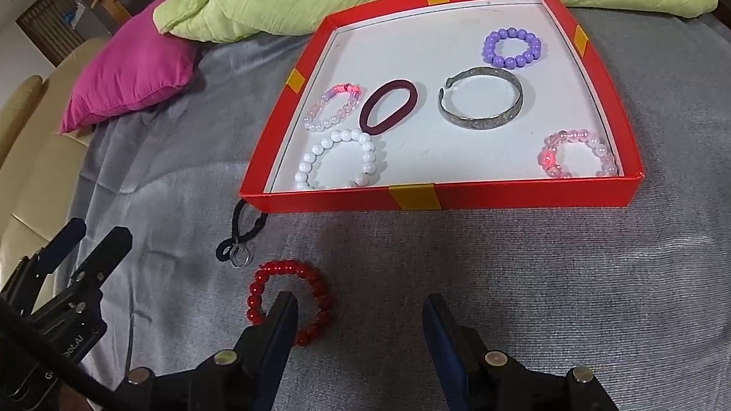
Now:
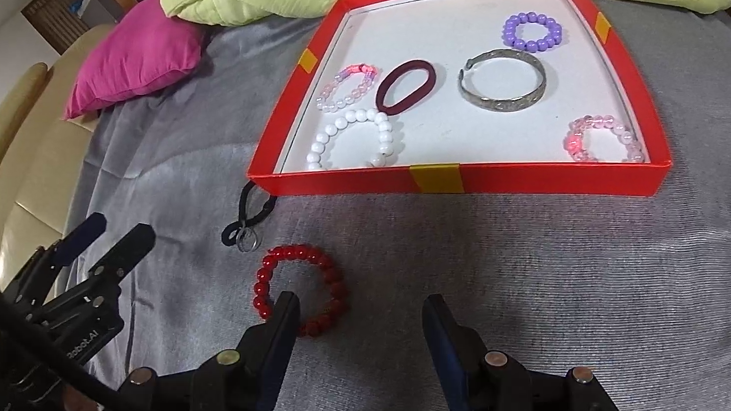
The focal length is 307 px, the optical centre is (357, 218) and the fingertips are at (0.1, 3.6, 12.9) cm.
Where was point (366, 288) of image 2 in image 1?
[351, 300]
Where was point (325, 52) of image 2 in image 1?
[312, 71]
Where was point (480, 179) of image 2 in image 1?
[455, 197]
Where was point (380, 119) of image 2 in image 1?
[363, 139]
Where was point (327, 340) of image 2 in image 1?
[315, 349]
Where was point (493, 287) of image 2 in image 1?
[468, 298]
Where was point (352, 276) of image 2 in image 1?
[337, 289]
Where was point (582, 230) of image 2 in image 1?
[555, 242]
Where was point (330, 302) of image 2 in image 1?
[317, 313]
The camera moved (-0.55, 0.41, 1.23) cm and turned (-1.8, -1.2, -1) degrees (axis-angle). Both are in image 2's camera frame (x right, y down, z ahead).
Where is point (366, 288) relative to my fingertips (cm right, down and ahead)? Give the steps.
Same point in image 1: (351, 300)
Lens distortion: small
Corrected for the turn = (351, 300) rotated by (1.8, 1.2, 1) degrees = (356, 290)
Shift in x = 356 - 366 = -10 px
Pixels from centre = 356 - 357 = -1 px
Depth = (focal length × move right - pixels from centre × move ahead) / shift = (307 × (-0.55) - (-1) × 1.23) / (-10) = (-168.85 - (-1.23)) / (-10) = -167.62 / (-10) = 16.8 cm
Right of the camera = (x - centre x) × depth / focal length = (366 - 357) × 16.8 / 307 = 0.5 cm
Down from the camera = (y - centre y) × depth / focal length = (288 - 218) × 16.8 / 307 = 3.8 cm
Offset = (right, down, depth) - fingertips = (0.5, 3.8, 16.8) - (0.1, 3.6, 12.9) = (0.4, 0.2, 3.9) cm
Between the fingers? no
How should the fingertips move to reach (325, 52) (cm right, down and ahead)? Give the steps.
Same point in image 1: (312, 71)
Lens distortion: too large to triangulate
Estimated depth ≈ 28.1 cm
Right of the camera ≈ -3.3 cm
Down from the camera ≈ -17.1 cm
Offset = (right, down, depth) - fingertips = (-3.3, -17.1, 28.1) - (0.1, 3.6, 12.9) = (-3.4, -20.7, 15.2) cm
Between the fingers? no
